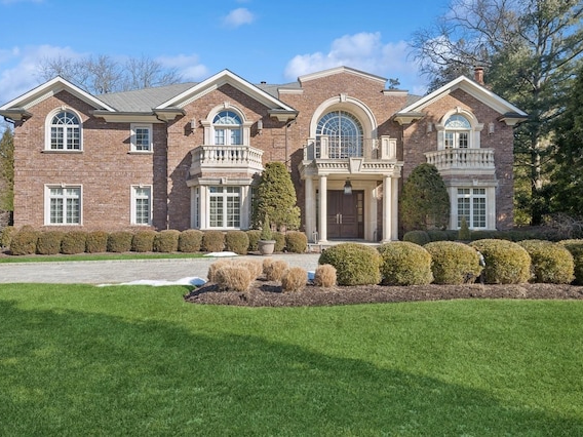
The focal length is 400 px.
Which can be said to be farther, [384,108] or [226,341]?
[384,108]

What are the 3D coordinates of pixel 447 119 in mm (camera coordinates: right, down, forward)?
(7780, -4965, 20138)

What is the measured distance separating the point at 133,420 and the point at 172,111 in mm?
17286

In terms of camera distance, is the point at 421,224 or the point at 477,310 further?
the point at 421,224

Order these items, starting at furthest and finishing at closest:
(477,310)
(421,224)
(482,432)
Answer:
(421,224) → (477,310) → (482,432)

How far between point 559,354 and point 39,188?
2100cm

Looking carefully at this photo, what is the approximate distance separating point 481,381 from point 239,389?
2280mm

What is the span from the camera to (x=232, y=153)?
18.0 m

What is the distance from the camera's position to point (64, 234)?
15.8 metres

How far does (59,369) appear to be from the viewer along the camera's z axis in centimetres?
397

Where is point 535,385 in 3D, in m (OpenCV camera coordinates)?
(2.25, 1.54, 3.73)

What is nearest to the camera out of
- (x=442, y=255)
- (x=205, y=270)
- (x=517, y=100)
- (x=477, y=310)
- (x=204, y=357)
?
(x=204, y=357)

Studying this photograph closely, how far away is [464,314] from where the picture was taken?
5765mm

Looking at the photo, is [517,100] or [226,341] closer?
[226,341]

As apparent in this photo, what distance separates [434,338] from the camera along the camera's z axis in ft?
16.1

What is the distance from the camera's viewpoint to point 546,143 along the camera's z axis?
2490 cm

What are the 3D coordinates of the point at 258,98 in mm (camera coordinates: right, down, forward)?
(-1612, -5754, 19070)

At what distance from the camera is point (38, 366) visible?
4040mm

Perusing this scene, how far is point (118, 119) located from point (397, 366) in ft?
61.6

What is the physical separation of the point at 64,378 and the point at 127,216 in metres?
16.5

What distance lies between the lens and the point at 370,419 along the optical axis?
3.09 m

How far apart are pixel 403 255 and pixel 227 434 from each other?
17.9ft

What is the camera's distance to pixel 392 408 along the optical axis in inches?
128
